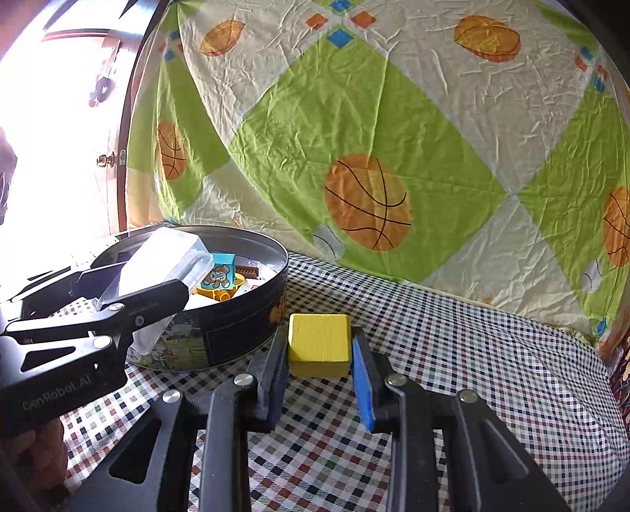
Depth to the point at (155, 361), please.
It's roughly 17.0cm from the lens.
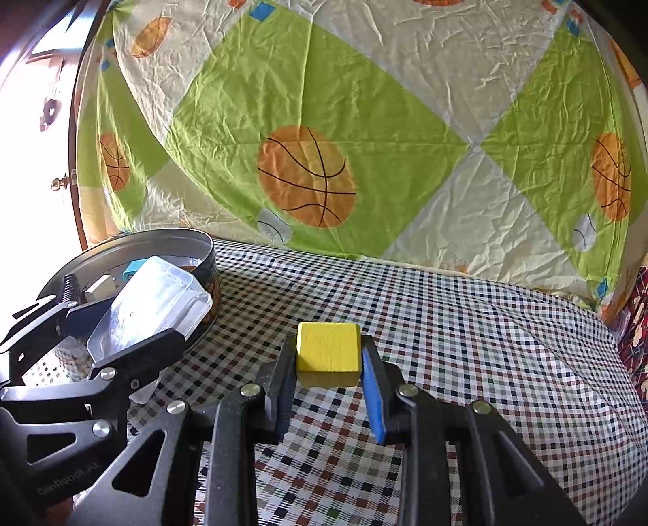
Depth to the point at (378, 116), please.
It's roughly 27.9cm from the lens.
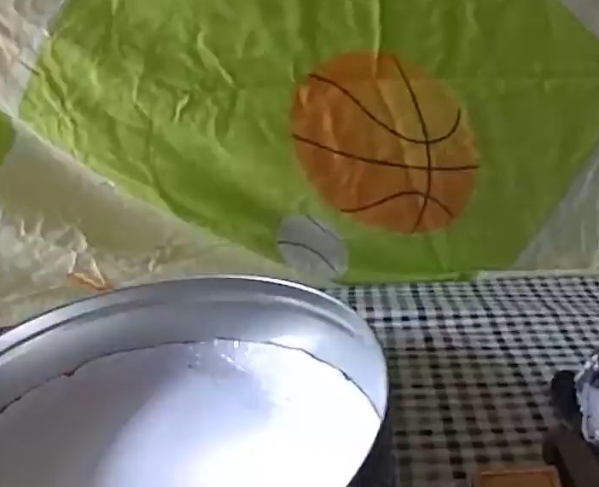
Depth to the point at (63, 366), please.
It's roughly 33.9cm from the lens.
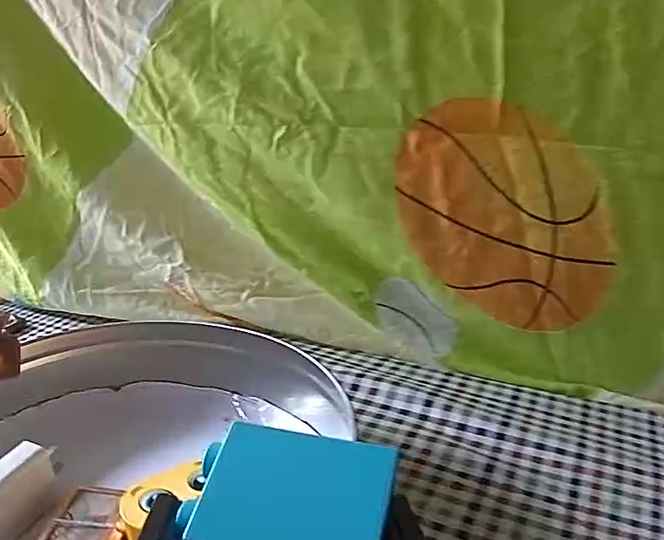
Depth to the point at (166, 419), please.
It's roughly 33.2cm from the lens.
